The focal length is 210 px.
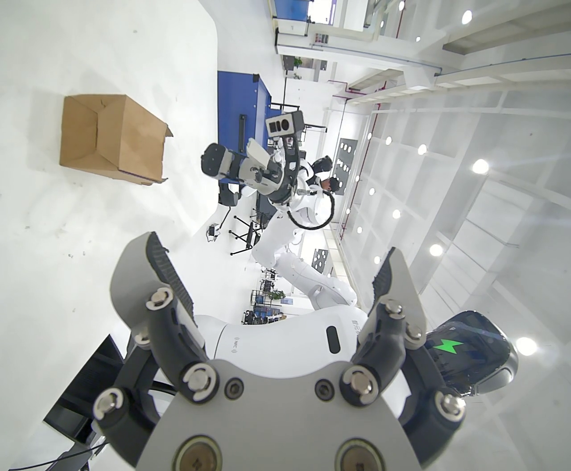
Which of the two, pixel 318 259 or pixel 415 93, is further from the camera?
pixel 318 259

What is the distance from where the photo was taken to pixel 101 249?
310 millimetres

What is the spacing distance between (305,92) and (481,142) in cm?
527.9

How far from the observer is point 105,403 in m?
0.062

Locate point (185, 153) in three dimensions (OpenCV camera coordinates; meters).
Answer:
(-0.238, -0.226, 0.542)

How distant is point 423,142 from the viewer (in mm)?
4792

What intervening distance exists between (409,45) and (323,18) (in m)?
2.006

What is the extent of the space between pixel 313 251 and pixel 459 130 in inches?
198.90

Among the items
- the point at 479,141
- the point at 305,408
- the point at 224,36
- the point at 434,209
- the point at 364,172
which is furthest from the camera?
the point at 364,172

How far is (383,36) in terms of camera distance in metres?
4.313

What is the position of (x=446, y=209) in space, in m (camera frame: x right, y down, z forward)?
(3.370, -0.630, 4.138)

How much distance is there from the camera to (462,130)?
381.0 cm

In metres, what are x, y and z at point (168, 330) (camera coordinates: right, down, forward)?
(-0.037, 0.030, 0.071)

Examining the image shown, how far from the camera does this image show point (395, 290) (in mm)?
91

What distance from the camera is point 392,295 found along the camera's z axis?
90 millimetres

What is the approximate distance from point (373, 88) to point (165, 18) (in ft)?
27.026

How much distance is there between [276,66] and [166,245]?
734.5 cm

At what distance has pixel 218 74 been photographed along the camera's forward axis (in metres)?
0.744

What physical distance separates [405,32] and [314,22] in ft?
6.749

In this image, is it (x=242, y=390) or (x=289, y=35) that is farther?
(x=289, y=35)

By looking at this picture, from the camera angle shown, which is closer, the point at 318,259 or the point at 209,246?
the point at 209,246

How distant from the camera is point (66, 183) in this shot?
24.2 cm

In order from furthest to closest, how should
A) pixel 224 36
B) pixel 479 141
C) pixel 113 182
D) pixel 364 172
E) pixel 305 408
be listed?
pixel 364 172 > pixel 479 141 > pixel 224 36 > pixel 113 182 > pixel 305 408
